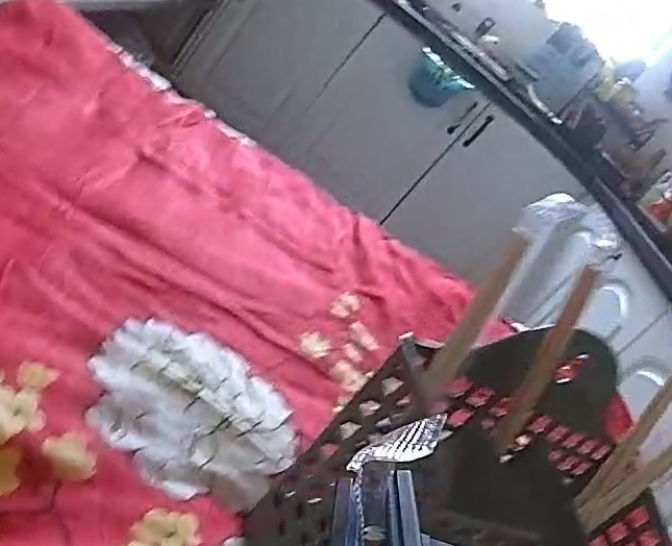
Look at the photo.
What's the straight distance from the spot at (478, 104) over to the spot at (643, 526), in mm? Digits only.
1715

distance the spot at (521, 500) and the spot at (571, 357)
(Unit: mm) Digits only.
76

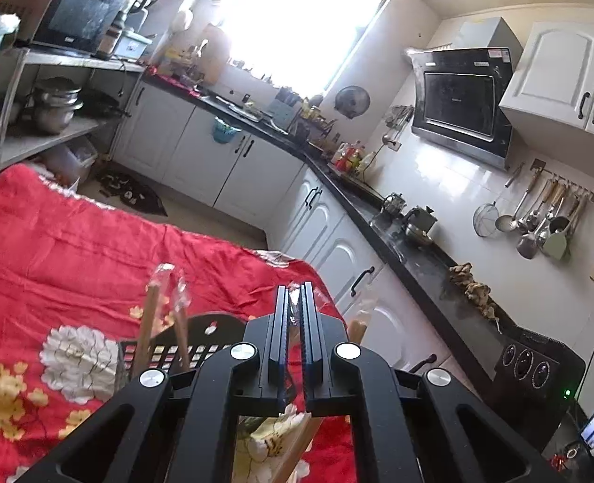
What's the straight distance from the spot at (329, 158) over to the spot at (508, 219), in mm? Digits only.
1549

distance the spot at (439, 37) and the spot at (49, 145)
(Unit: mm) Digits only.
3024

